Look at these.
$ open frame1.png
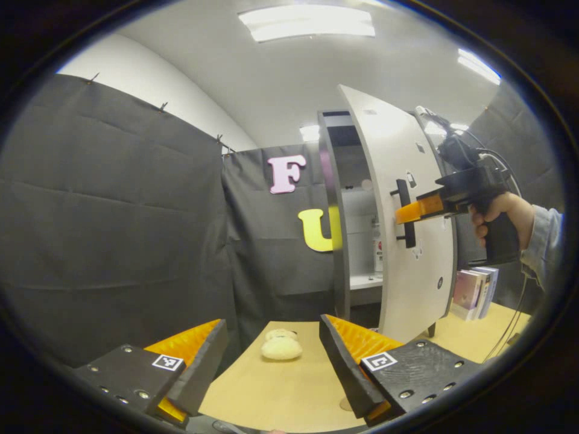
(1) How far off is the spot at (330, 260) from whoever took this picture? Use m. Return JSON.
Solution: {"answer_m": 1.144}
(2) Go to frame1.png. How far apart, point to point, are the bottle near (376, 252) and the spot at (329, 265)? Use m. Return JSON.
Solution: {"answer_m": 0.604}
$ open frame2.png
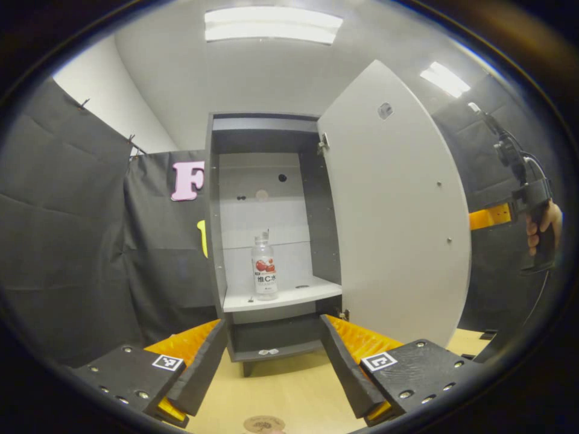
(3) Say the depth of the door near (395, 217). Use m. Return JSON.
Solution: {"answer_m": 0.342}
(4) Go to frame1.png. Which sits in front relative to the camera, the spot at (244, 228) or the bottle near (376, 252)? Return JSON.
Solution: {"answer": "bottle near (376, 252)"}
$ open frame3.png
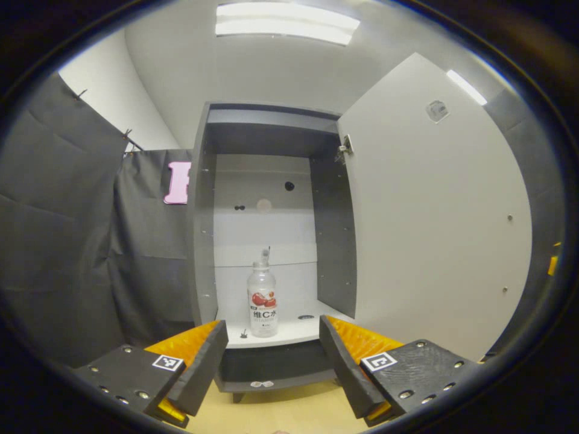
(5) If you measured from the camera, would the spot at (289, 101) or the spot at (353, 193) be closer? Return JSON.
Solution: {"answer": "spot at (353, 193)"}
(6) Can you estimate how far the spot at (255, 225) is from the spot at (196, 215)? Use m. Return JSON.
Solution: {"answer_m": 0.313}
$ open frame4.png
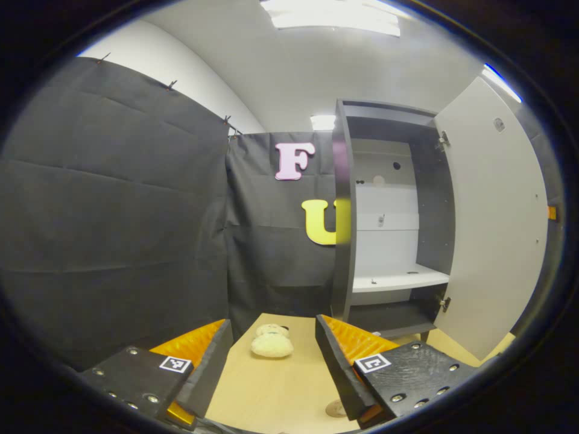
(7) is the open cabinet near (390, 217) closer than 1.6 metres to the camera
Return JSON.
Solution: {"answer": true}
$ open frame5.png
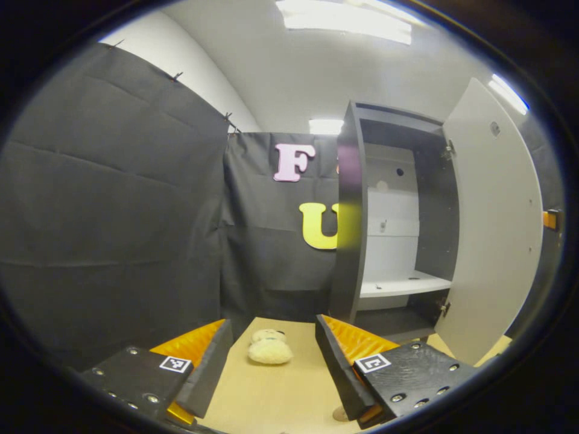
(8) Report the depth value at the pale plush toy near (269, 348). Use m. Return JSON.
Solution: {"answer_m": 0.466}
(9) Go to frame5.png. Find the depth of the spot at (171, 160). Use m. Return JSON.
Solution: {"answer_m": 0.773}
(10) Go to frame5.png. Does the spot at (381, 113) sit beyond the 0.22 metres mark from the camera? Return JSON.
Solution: {"answer": true}
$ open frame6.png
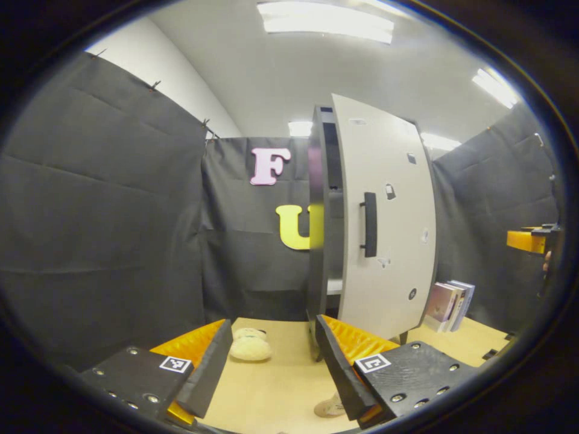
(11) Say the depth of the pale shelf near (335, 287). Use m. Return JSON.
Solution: {"answer_m": 0.503}
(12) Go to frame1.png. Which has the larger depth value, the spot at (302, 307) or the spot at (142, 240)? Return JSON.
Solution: {"answer": "spot at (302, 307)"}
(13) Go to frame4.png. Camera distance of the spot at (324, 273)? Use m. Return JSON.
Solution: {"answer_m": 1.088}
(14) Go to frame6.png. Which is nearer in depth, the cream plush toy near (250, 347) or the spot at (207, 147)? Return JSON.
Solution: {"answer": "cream plush toy near (250, 347)"}
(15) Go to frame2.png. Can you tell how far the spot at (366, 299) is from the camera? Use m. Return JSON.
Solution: {"answer_m": 0.407}
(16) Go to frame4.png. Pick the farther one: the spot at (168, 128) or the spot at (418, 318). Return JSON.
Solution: {"answer": "spot at (168, 128)"}
